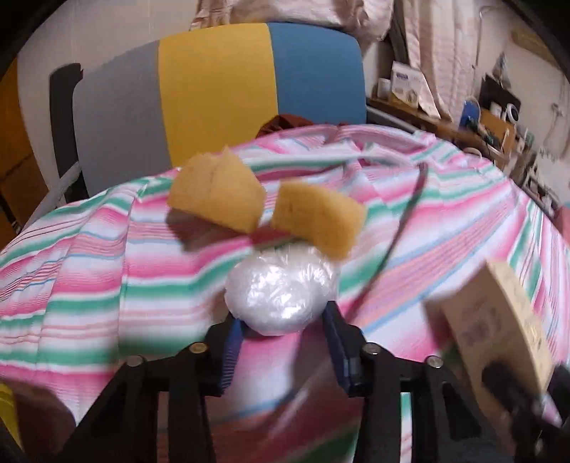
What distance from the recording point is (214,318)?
130 millimetres

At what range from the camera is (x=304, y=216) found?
0.429 feet

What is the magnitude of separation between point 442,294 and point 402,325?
0.177ft

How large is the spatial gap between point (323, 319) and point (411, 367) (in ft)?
0.178

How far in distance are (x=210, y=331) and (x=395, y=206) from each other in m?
0.214

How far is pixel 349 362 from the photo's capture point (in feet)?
0.233

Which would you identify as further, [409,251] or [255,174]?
[255,174]

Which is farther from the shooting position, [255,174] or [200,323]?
[255,174]

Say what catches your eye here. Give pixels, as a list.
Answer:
- striped cloth (89,285)

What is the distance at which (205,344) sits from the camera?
7.9 cm

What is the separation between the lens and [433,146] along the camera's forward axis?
0.470m

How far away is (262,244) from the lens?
169 millimetres

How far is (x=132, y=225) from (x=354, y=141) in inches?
11.91

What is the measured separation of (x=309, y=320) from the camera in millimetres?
108

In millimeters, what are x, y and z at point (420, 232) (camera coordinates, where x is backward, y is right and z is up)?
(-167, 122, 15)

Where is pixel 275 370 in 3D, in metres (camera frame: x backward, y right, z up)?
(-0.106, -0.004, -0.066)

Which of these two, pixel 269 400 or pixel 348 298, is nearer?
pixel 269 400

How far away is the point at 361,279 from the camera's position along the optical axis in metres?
0.147
